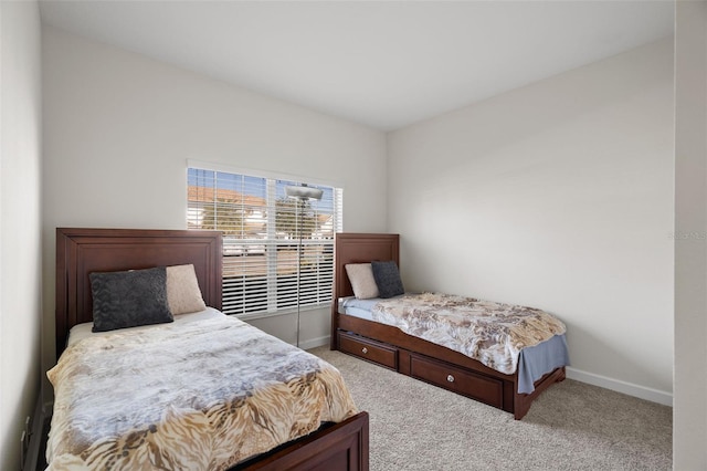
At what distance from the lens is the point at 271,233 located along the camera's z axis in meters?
3.65

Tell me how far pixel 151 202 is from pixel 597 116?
397 centimetres

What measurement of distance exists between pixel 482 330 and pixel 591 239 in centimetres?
135

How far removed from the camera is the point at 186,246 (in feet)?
9.62

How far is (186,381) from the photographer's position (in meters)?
1.45

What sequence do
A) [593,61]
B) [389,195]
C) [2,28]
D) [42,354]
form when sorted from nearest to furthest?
[2,28] → [42,354] → [593,61] → [389,195]

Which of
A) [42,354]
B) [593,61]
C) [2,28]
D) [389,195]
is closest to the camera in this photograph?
[2,28]

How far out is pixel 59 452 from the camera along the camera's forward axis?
1036mm

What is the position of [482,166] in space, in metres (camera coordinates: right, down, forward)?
(1.44, -0.78, 3.72)

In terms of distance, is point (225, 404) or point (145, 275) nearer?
point (225, 404)

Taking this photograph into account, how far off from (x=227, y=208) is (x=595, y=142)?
348 cm

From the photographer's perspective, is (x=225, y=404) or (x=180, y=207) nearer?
(x=225, y=404)

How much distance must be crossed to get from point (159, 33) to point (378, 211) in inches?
121

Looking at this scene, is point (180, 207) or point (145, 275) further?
point (180, 207)

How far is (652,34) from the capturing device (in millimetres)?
2561

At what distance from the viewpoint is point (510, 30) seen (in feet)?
8.15

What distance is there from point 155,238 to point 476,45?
121 inches

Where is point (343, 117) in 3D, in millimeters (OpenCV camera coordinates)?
(-133, -1496, 4215)

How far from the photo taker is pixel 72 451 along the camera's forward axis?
3.35 feet

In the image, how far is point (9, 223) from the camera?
52.1 inches

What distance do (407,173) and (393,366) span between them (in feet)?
8.25

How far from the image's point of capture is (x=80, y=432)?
3.56 feet

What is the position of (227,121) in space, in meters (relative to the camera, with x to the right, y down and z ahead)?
(-1.25, -1.13, 3.29)
